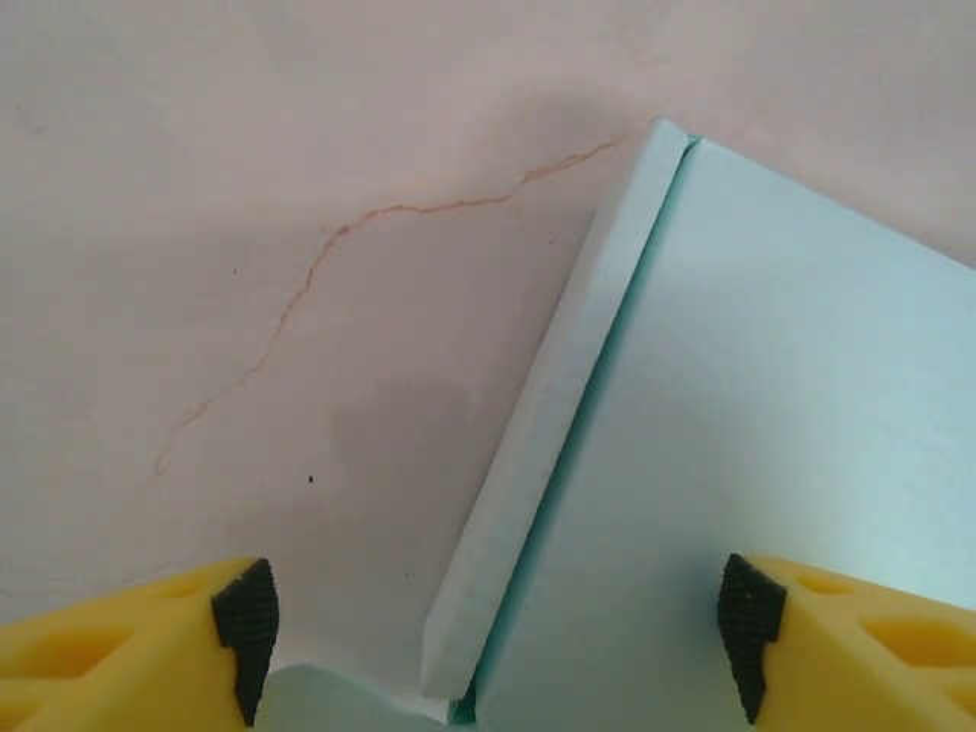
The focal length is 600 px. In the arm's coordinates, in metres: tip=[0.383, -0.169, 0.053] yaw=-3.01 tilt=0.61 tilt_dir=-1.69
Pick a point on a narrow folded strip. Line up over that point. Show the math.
Narrow folded strip: at (534, 443)
Spot straight below the gripper: (495, 583)
Error right in the image: about 0.007 m
Error up in the image: about 0.022 m
Image right, in the arm's axes = (cos(yaw), sin(yaw)) = (cos(-3.01), sin(-3.01)) = (-0.991, -0.131)
Image up, in the arm's axes = (-sin(yaw), cos(yaw)) = (0.131, -0.991)
Move = error right * image right + error up * image up = 0.007 * (-0.991, -0.131) + 0.022 * (0.131, -0.991) = (-0.004, -0.023) m
New position = tip + move = (0.383, -0.169) + (-0.004, -0.023) = (0.379, -0.192) m
Distance to move = sqrt((-0.004)^2 + (-0.023)^2) = 0.023 m
Already lined up (within 0.02 m)? 0.023 >= 0.02, so no
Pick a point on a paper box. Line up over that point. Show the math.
Paper box: at (793, 427)
Spot straight below the gripper: (495, 583)
Error right in the image: about 0.051 m
Error up in the image: about 0.025 m
Image right, in the arm's axes = (cos(yaw), sin(yaw)) = (cos(-3.01), sin(-3.01)) = (-0.991, -0.131)
Image up, in the arm's axes = (-sin(yaw), cos(yaw)) = (0.131, -0.991)
Move = error right * image right + error up * image up = 0.051 * (-0.991, -0.131) + 0.025 * (0.131, -0.991) = (-0.047, -0.031) m
New position = tip + move = (0.383, -0.169) + (-0.047, -0.031) = (0.336, -0.200) m
Distance to move = sqrt((-0.047)^2 + (-0.031)^2) = 0.056 m
Already lined up (within 0.02 m)? 0.056 >= 0.02, so no
